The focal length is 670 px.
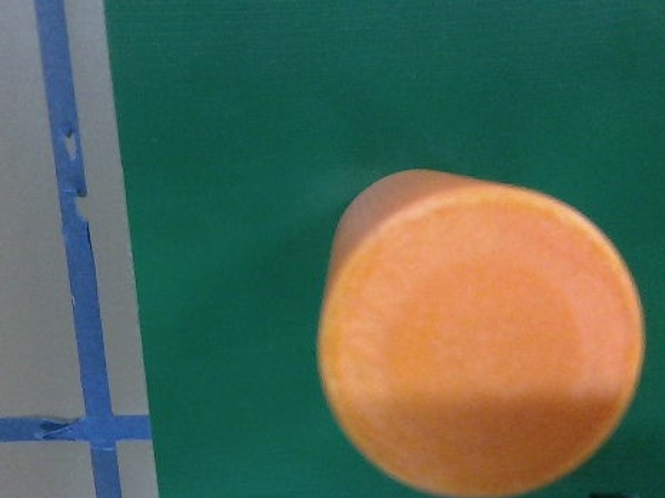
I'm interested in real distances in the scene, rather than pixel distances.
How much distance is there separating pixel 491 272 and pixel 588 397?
0.027 m

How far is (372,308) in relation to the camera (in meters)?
0.108

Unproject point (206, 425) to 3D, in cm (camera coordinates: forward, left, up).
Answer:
(17.2, 3.3, -4.6)

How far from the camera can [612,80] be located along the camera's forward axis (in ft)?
0.513

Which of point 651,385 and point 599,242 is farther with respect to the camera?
point 651,385

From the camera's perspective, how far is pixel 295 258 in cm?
16.5

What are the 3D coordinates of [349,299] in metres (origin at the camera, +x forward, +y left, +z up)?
(0.108, -0.003, -0.008)

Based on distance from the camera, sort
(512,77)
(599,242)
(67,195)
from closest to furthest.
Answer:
(599,242) < (512,77) < (67,195)

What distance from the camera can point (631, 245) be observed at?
16.2 cm

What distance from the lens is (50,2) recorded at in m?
0.228

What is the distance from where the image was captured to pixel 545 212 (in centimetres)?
10.5

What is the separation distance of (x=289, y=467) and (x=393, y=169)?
8.2 centimetres

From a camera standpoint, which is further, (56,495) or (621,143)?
(56,495)

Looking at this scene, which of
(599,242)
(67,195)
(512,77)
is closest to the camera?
(599,242)

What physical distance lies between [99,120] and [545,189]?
154 millimetres

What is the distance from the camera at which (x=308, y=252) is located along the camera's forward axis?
165 mm

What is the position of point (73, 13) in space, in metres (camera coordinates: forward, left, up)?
(0.228, 0.088, 0.080)

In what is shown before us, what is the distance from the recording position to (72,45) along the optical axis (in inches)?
9.04

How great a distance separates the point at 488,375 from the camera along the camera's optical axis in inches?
4.25

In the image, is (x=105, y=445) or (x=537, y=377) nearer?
(x=537, y=377)

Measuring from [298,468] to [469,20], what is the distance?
0.119 meters

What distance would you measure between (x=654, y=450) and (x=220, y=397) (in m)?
0.113
